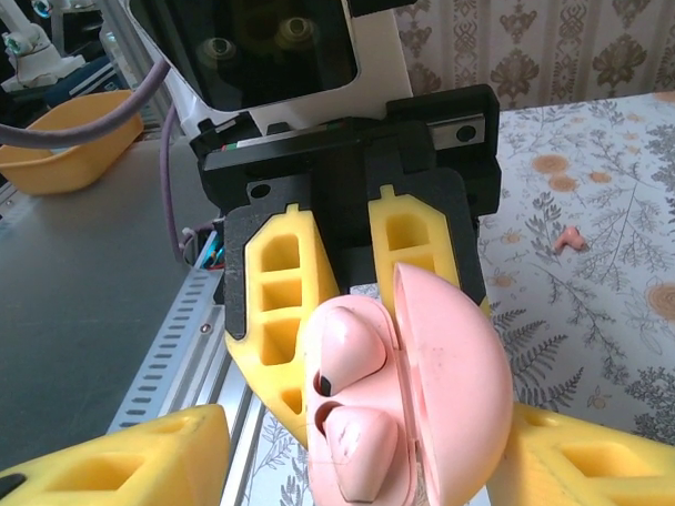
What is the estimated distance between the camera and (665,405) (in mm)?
277

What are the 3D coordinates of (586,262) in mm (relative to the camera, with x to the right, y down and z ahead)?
(221, 8, 377)

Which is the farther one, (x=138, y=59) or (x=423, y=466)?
(x=138, y=59)

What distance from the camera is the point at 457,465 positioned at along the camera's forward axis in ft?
0.223

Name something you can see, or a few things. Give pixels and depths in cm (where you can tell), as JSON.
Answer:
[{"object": "lid", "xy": [460, 391], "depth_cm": 7.0}, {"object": "yellow bin", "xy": [62, 153]}]

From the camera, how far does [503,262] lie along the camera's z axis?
398 mm

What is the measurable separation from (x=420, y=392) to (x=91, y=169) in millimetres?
743

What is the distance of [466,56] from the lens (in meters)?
0.634

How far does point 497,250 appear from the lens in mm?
411

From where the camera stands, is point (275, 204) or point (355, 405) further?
point (275, 204)

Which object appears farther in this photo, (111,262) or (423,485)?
(111,262)

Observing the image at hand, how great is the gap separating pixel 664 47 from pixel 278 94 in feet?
2.342

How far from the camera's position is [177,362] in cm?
39.2

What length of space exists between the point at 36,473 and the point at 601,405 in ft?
1.056

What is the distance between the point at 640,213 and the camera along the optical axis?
16.02 inches

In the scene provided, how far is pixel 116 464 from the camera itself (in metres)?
0.072

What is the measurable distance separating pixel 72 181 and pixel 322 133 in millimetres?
675

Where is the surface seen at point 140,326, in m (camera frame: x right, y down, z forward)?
(-0.197, 0.074, 0.435)
